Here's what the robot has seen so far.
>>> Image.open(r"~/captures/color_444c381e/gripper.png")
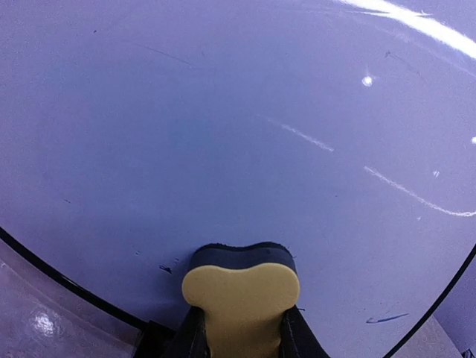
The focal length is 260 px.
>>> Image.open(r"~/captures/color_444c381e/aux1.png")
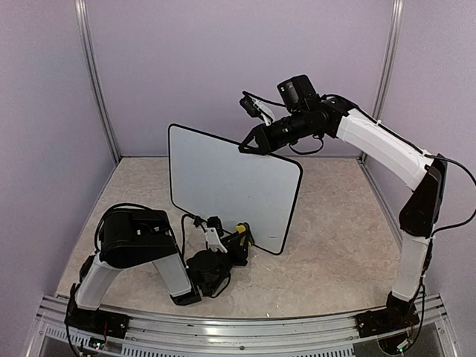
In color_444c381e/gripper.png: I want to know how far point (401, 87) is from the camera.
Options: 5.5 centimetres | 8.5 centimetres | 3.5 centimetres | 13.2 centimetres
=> 8.5 centimetres
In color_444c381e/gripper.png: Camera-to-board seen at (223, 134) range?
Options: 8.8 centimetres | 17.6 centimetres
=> 8.8 centimetres
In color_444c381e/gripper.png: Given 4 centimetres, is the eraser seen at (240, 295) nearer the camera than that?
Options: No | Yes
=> No
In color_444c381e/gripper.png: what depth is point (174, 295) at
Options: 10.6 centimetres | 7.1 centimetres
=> 10.6 centimetres
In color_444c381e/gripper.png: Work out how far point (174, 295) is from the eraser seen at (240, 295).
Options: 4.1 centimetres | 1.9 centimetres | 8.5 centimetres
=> 4.1 centimetres
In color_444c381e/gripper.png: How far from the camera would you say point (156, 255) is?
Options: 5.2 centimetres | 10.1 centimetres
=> 10.1 centimetres
